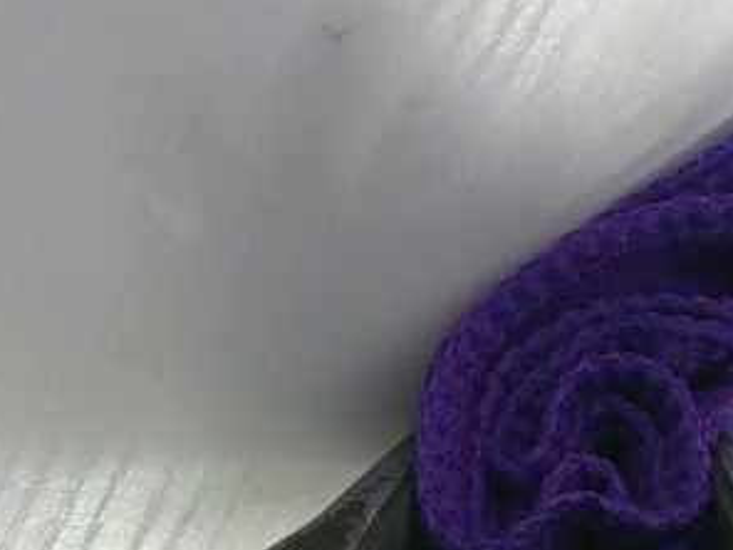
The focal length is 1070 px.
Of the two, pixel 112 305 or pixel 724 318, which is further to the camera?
pixel 724 318

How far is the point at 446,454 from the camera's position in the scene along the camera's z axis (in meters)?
0.132

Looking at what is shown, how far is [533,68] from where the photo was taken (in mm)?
121

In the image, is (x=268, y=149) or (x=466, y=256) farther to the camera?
(x=466, y=256)

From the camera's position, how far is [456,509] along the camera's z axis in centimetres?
12.9

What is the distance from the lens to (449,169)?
0.124 metres

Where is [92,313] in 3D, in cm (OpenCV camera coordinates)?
(-2.6, 0.4, 11.2)

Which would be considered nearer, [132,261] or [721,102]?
[132,261]

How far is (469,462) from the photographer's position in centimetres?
13.6

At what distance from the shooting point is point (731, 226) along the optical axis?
14.2 cm

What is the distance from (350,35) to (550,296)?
0.047 metres

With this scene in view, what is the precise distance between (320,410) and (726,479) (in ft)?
0.165

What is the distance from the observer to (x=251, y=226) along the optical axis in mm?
115

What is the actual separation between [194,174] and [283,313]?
0.022 metres

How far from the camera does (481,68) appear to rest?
118 mm

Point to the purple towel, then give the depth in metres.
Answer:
[600, 434], 0.137 metres

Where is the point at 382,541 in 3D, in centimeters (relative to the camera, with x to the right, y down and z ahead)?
(0.2, 2.5, 10.3)
